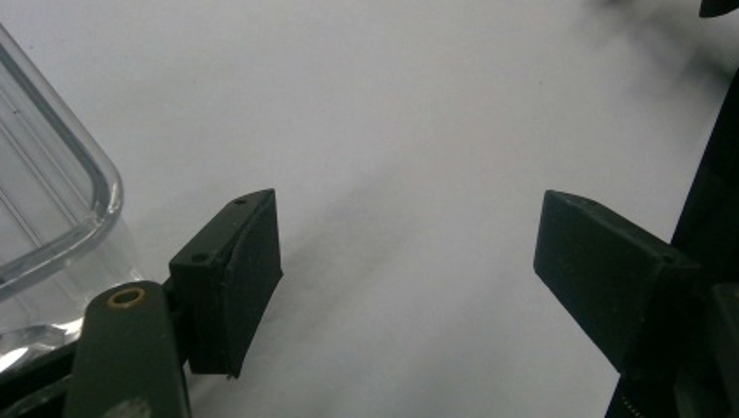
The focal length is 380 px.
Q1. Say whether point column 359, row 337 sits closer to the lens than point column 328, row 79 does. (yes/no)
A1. yes

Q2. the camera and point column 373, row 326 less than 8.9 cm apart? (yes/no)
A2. no

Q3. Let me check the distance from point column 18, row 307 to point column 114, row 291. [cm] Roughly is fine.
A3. approximately 4 cm

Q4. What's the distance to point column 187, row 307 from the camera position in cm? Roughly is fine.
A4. approximately 7 cm

